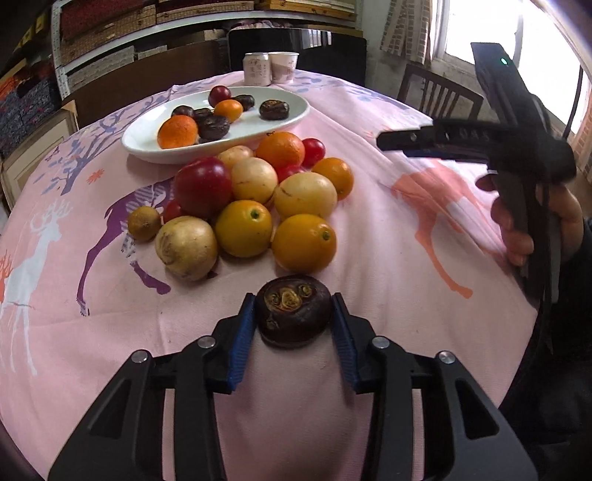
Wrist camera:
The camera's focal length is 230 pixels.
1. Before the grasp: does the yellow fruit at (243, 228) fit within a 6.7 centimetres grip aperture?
yes
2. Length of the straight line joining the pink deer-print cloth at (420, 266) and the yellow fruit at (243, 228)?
12.1 centimetres
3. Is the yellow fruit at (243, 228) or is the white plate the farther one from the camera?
the white plate
